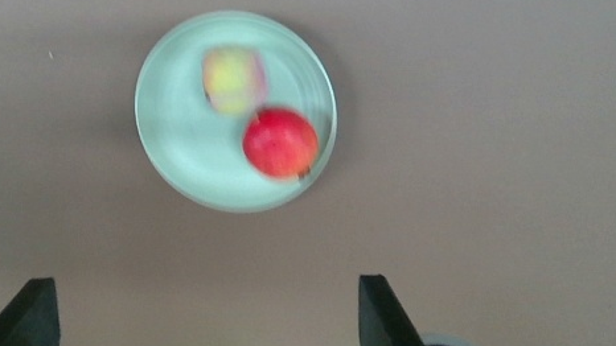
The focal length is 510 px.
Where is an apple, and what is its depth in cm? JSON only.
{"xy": [280, 143], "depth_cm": 51.1}
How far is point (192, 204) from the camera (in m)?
0.629
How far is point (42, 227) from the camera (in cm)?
67.9
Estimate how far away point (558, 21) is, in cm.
50.1
